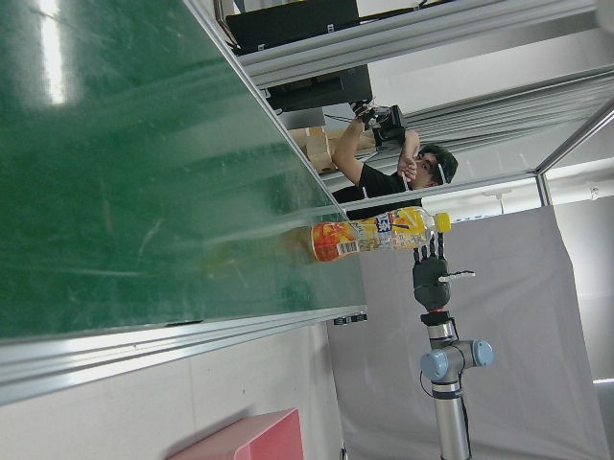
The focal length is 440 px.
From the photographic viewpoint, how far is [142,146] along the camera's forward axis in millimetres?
229

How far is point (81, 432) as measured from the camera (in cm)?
43.7

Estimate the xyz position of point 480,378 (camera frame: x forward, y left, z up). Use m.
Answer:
(1.638, -0.635, -0.550)

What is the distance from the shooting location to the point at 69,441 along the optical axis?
421 mm

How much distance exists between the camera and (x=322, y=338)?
1.673 meters

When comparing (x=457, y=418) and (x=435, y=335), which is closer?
(x=457, y=418)

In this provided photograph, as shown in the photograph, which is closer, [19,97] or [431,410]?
[19,97]

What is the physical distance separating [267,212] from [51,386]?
31.4 centimetres

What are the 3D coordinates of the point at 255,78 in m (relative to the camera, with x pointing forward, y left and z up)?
(0.799, 0.095, 0.274)

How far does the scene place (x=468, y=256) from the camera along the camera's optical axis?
170.3cm

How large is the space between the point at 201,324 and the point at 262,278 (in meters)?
0.143

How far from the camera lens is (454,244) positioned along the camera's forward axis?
67.86 inches

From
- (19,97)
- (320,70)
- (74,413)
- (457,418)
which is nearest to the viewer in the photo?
(19,97)

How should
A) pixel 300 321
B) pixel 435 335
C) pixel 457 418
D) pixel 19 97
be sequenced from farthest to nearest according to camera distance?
pixel 435 335 → pixel 457 418 → pixel 300 321 → pixel 19 97

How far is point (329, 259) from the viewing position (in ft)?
2.441

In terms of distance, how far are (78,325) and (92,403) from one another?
35.4cm

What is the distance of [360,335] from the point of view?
1743mm

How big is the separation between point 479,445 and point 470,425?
0.073 m

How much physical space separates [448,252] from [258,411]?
1.088 meters

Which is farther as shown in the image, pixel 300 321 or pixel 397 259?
pixel 397 259

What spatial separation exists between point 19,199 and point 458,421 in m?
1.269

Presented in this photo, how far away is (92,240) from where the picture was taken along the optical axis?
0.591 feet

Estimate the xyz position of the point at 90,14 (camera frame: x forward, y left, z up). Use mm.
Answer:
(204, 101, 100)
